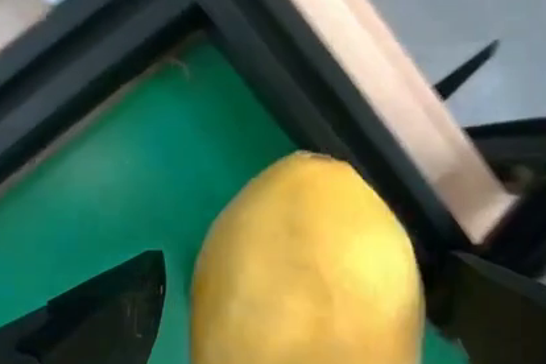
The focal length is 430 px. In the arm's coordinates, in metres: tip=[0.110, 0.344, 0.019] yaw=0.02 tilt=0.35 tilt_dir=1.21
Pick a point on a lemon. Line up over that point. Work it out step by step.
Lemon: pixel (306, 302)
Where the gripper would land: (310, 273)
Error right in the picture: about -0.006 m
Error up in the picture: about -0.001 m
Picture right, in the arm's axes = (cos(yaw), sin(yaw)) = (cos(0.02), sin(0.02)) = (1.000, 0.020)
Picture up, in the arm's axes = (-sin(yaw), cos(yaw)) = (-0.020, 1.000)
Move = error right * picture right + error up * picture up = -0.006 * (1.000, 0.020) + (-0.001) * (-0.020, 1.000) = (-0.006, -0.001) m
New position = tip + move = (0.110, 0.344) + (-0.006, -0.001) = (0.104, 0.343) m
Distance to move = sqrt((-0.006)^2 + (-0.001)^2) = 0.006 m
Already lined up (within 0.02 m)? 0.006 < 0.02, so yes
